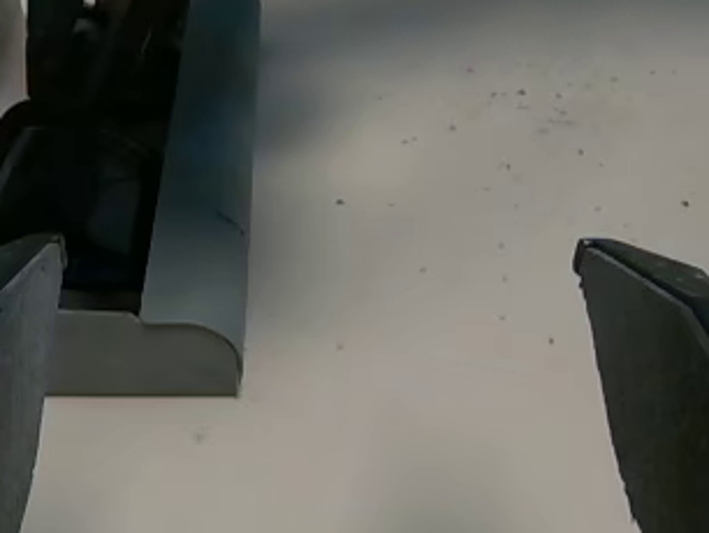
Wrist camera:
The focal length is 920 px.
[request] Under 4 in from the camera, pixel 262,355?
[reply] Nope
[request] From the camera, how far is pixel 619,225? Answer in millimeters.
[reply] 241 mm
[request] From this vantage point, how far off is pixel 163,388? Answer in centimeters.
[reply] 20.2 cm
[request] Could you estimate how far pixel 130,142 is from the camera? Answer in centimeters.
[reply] 22.2 cm
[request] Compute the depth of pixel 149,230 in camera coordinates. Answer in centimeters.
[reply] 21.1 cm
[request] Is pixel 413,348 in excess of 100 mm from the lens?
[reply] Yep
